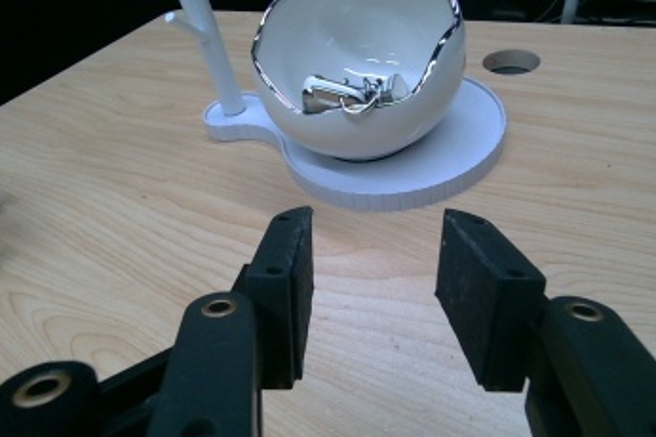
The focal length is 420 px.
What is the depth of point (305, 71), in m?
0.31
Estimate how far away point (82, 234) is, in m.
0.31
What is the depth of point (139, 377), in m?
0.07
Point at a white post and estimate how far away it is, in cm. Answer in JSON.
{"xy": [202, 27], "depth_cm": 30.8}
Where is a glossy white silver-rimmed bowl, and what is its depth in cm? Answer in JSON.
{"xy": [360, 59], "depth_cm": 31.3}
